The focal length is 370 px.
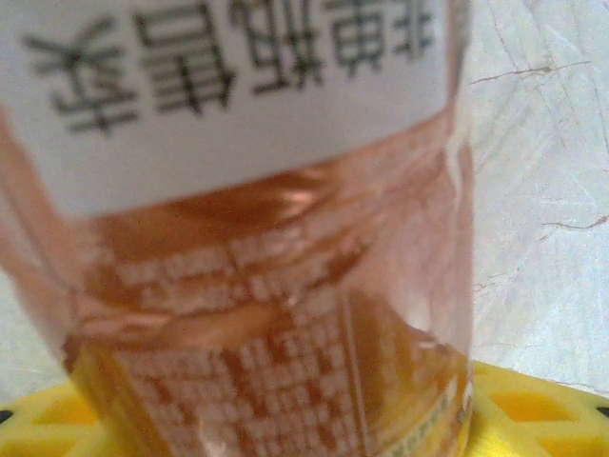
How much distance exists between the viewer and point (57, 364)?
0.280 feet

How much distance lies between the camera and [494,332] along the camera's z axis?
11.8 centimetres

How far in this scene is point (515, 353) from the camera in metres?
0.123

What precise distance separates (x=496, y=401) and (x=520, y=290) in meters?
0.062

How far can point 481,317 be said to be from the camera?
11.5 centimetres

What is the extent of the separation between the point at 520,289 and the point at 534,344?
23 mm

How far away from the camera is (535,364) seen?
0.127 metres

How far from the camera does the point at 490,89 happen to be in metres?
0.096

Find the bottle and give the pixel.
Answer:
[266,238]

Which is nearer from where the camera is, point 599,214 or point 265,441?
point 265,441

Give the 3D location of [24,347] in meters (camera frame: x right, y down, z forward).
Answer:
(-0.061, 0.026, 0.083)

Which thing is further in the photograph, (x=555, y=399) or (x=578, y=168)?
(x=578, y=168)

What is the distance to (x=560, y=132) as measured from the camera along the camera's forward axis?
10.5 cm

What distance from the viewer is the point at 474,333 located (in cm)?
11.5

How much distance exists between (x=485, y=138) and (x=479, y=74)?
1.6 cm

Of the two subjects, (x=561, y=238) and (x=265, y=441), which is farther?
(x=561, y=238)

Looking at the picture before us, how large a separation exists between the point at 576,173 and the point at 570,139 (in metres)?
0.011

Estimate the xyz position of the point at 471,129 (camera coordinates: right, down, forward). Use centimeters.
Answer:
(4.5, -2.6, 9.8)
